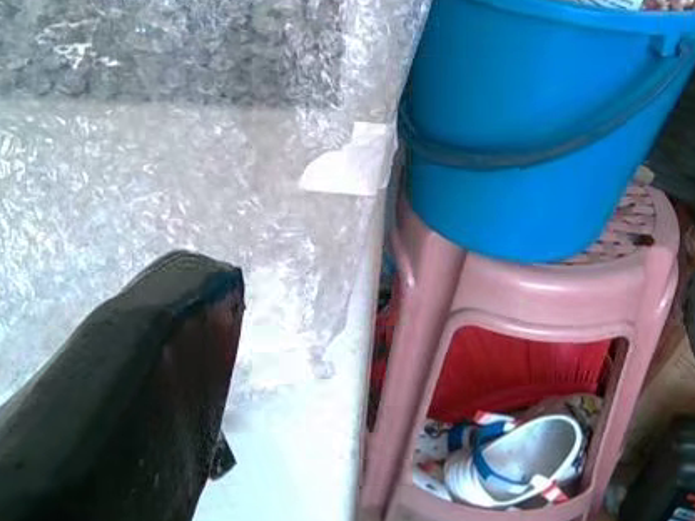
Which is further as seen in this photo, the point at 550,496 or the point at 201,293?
the point at 550,496

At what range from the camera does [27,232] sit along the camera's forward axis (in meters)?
0.296

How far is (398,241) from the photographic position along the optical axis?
693 mm

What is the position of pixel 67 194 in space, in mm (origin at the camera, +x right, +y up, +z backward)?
(-113, 27, -288)

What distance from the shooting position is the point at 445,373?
2.607 ft

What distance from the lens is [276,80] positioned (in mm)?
264

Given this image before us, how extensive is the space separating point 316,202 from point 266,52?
6.7 centimetres

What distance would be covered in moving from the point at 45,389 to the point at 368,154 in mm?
235

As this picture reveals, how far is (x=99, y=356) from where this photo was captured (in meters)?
0.069

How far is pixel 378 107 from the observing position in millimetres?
278

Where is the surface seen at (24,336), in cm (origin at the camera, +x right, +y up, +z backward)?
(-14.5, -3.4, -32.3)

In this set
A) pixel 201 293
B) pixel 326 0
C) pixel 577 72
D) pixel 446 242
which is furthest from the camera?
pixel 446 242

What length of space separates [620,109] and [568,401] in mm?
450

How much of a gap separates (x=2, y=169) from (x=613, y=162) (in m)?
0.430

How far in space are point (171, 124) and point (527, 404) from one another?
2.150 ft

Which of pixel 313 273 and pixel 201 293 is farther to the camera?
pixel 313 273

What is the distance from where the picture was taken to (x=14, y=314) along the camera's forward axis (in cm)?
31.6

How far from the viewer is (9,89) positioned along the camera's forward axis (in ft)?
0.862

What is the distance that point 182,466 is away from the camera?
8.2cm

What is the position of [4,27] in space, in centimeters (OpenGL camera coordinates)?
(-12.0, 8.3, -24.9)

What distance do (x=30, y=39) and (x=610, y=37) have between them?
346 millimetres

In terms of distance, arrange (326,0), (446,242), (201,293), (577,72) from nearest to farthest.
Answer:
(201,293) → (326,0) → (577,72) → (446,242)

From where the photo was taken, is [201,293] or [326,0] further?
[326,0]
